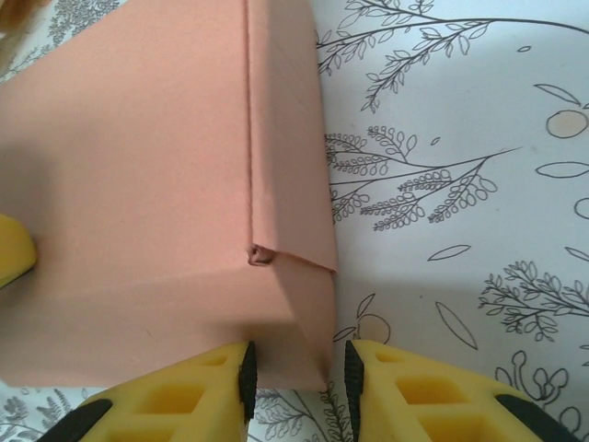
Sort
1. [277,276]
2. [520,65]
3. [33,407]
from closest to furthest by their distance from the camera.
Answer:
[277,276] → [520,65] → [33,407]

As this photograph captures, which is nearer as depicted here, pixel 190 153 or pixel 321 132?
pixel 190 153

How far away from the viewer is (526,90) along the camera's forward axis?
9.6 cm

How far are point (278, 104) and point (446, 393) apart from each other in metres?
0.07

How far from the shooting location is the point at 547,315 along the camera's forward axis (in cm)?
8.2

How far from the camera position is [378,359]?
0.261 ft

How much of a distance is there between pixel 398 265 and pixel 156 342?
0.07 meters

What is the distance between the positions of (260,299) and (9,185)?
0.12 meters

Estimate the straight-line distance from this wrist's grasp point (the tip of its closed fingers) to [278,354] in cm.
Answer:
0.6

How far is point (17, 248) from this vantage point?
0.11m

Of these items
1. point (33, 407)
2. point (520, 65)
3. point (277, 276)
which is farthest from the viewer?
point (33, 407)

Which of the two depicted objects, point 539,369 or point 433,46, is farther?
point 433,46

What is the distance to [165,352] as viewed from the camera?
108 millimetres

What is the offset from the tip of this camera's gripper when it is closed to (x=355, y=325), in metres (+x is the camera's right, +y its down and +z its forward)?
(0.016, -0.006, 0.010)

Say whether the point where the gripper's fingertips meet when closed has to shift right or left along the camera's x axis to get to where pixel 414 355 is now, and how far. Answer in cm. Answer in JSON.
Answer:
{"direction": "right", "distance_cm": 2.5}

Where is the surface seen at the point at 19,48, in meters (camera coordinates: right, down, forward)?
(-0.213, -0.132, 0.273)

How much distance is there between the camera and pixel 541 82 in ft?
0.31

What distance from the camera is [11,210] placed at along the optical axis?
133 mm

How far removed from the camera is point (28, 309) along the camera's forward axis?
0.379ft

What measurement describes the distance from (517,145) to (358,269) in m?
0.05

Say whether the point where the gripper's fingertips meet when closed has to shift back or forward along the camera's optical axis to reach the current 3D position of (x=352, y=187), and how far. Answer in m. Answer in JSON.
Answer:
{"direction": "forward", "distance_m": 0.021}

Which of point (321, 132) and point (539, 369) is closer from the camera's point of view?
point (539, 369)

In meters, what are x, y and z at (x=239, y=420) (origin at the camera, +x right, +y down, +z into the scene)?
(-0.011, 0.040, 0.071)

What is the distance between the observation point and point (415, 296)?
97 mm

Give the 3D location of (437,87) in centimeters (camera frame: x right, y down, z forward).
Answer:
(4.3, -4.0, 10.9)

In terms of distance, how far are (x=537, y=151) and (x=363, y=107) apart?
5.2 centimetres

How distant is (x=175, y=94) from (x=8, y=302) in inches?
3.61
